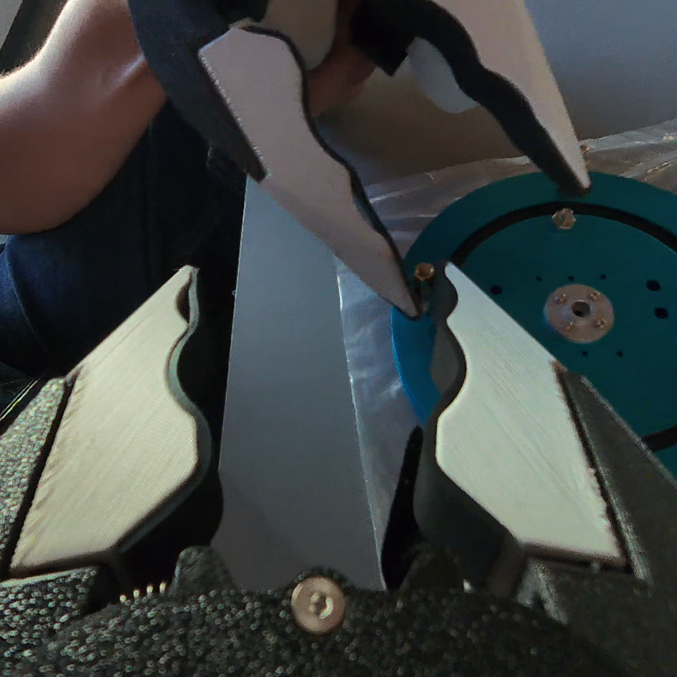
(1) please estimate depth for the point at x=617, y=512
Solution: 68 mm
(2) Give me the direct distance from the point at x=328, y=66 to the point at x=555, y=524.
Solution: 175 mm
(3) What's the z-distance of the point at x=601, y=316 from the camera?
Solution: 149 mm
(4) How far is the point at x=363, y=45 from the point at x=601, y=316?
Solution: 131 mm
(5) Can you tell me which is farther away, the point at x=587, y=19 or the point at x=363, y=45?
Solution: The point at x=587, y=19
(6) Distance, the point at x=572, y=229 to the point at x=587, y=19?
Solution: 156 mm
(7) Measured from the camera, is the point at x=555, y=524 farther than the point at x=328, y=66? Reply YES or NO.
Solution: NO
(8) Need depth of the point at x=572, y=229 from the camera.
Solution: 164 mm
